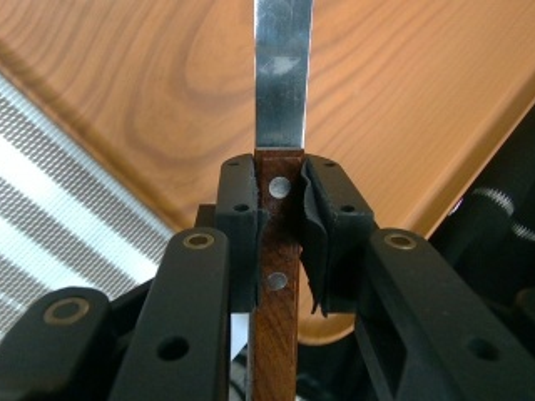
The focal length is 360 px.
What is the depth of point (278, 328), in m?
0.105
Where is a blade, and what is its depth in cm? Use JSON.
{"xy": [288, 87], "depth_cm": 9.2}
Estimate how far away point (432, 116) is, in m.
0.206
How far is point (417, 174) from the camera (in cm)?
20.7
